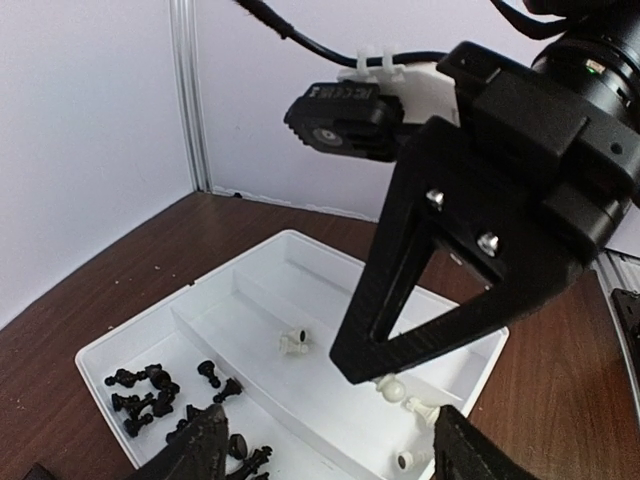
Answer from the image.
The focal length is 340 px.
Prompt: In gripper-forward terms, how far away is the white divided tray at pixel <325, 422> from the tips? Tell me briefly.
Response: 9.6 cm along the approach axis.

Prompt: What's the sideways correction so the jaws line up with the white pawn at pixel <394, 392>? Answer in a sentence.
Response: My estimate is 2.1 cm right.

Prompt: What's the approach-axis offset to the white pawn at pixel <394, 392> from the fingertips? Tell me briefly.
Response: Approximately 1.4 cm.

